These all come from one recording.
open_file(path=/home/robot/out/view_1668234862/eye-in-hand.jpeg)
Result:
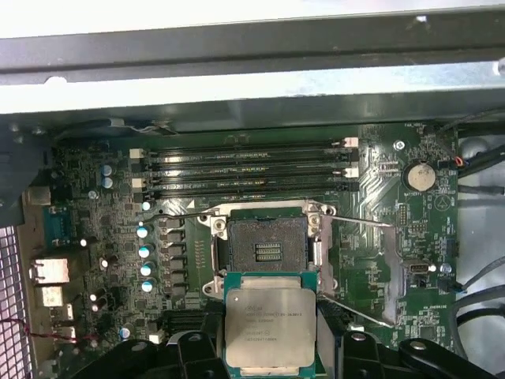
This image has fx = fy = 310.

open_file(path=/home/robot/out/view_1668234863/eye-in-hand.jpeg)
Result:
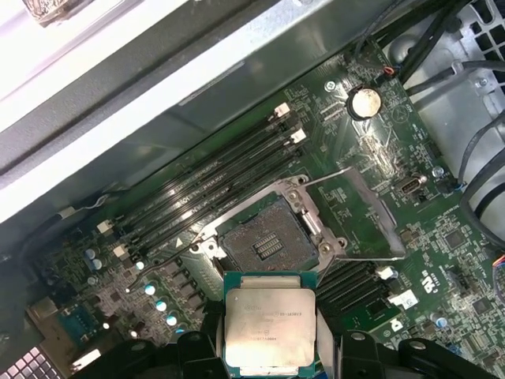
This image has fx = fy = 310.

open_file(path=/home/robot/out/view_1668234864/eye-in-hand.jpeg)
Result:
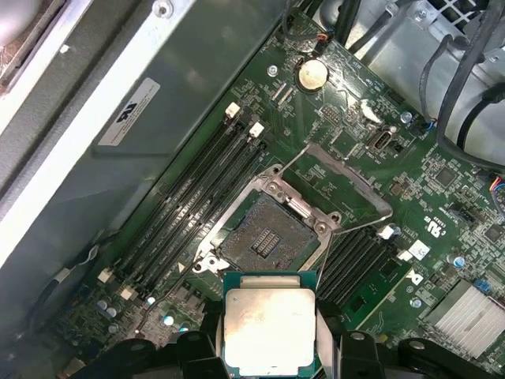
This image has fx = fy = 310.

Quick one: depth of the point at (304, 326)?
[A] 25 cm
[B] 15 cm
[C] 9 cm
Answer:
B
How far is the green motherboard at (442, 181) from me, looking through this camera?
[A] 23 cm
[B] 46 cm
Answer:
A
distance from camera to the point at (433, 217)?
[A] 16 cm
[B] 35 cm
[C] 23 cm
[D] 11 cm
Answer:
C
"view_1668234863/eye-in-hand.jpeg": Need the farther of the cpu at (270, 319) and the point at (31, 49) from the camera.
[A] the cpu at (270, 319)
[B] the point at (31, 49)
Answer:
B
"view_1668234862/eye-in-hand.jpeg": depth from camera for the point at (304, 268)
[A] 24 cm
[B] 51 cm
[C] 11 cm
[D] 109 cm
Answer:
A
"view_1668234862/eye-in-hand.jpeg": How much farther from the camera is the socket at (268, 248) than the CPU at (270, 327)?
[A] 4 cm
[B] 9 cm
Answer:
B
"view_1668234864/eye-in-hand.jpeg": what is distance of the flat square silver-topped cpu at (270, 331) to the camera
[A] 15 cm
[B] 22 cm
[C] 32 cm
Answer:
A
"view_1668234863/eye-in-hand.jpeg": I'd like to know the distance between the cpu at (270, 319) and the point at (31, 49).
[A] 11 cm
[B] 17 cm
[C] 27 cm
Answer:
C
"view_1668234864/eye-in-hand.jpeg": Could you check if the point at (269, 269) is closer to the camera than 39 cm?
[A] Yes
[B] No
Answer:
A
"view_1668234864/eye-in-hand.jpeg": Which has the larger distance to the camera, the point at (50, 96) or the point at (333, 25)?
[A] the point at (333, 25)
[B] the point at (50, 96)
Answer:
A
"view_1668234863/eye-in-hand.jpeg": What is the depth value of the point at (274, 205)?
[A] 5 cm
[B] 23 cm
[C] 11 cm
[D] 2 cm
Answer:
B
